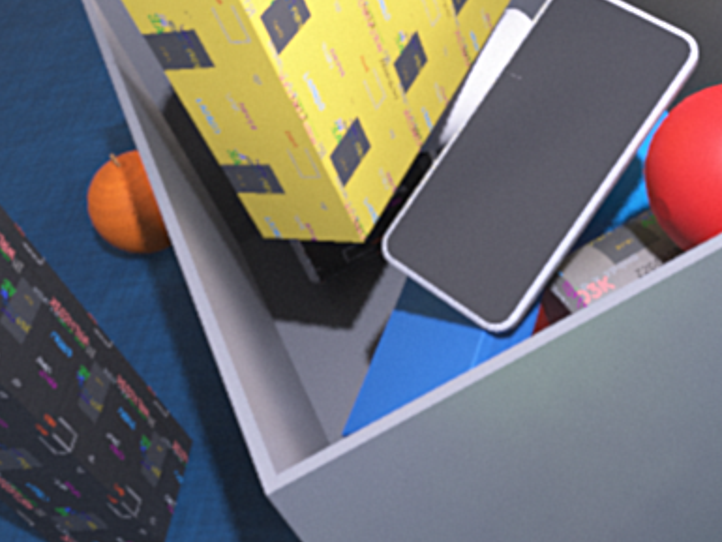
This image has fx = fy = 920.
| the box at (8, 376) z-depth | 43.2 centimeters |
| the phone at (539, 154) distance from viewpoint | 38.0 centimeters |
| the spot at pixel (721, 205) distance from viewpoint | 33.7 centimeters |
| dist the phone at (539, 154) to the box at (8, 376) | 25.9 centimeters |
